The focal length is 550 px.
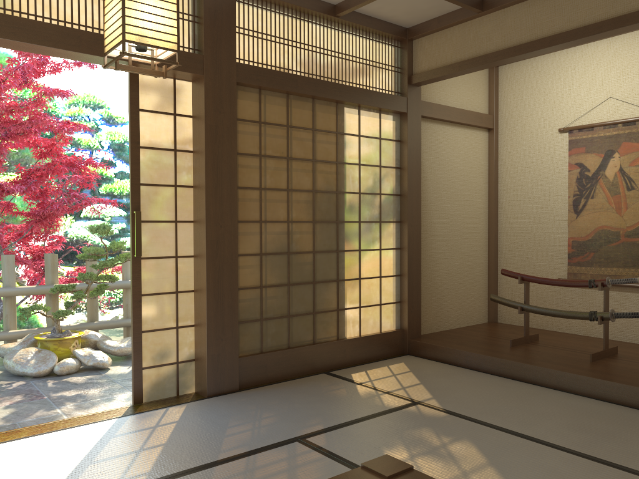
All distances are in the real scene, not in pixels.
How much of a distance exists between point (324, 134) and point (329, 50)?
0.70 metres

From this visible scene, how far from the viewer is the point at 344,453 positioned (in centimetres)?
287

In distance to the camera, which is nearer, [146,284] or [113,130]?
[146,284]

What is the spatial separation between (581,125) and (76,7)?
4381mm

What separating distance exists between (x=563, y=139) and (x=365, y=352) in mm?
2842

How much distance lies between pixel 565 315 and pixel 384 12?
295 cm

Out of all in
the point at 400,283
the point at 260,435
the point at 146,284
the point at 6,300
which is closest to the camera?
the point at 260,435

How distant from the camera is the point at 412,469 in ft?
6.27

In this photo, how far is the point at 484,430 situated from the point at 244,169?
7.86 feet

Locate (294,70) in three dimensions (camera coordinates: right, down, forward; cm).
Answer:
(-20, -134, 438)

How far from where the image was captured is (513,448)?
2.94m

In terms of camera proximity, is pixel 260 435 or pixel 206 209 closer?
pixel 260 435

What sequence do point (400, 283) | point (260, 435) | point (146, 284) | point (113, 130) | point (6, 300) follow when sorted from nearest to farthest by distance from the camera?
1. point (260, 435)
2. point (146, 284)
3. point (400, 283)
4. point (6, 300)
5. point (113, 130)

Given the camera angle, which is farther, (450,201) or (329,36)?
(450,201)

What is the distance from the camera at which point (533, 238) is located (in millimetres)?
5664

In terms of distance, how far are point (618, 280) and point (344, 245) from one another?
7.04 ft

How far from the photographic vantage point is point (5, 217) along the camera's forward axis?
8722mm

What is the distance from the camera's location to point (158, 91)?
12.5ft

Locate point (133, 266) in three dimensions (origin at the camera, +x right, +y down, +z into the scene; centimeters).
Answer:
(-124, 18, 370)

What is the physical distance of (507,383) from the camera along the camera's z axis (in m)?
4.15

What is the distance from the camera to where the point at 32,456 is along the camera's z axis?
285 cm

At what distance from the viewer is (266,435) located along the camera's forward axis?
3.13m

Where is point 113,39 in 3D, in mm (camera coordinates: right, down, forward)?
(-777, -755, 2090)
